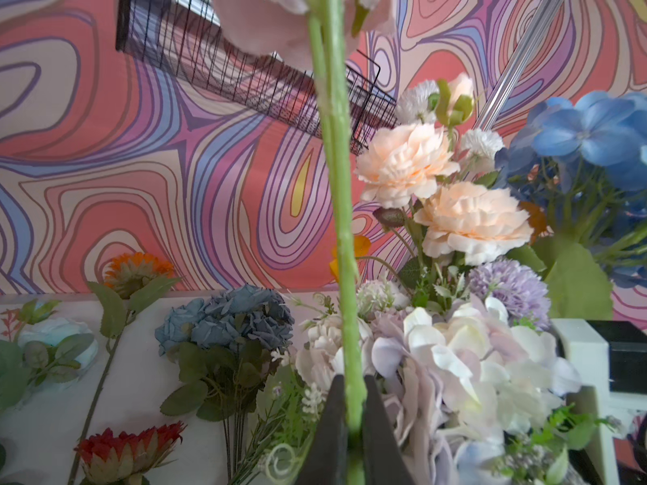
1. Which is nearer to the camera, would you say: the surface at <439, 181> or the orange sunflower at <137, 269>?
Closer: the surface at <439, 181>
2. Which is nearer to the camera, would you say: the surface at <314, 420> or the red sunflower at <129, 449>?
Closer: the surface at <314, 420>
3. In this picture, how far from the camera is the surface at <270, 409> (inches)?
The depth is 13.5 inches.
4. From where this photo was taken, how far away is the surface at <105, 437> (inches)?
11.3 inches or so.
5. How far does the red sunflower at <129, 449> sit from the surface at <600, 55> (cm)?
It comes to 101.0 centimetres.
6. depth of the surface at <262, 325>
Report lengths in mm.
I'd estimate 421 millimetres.
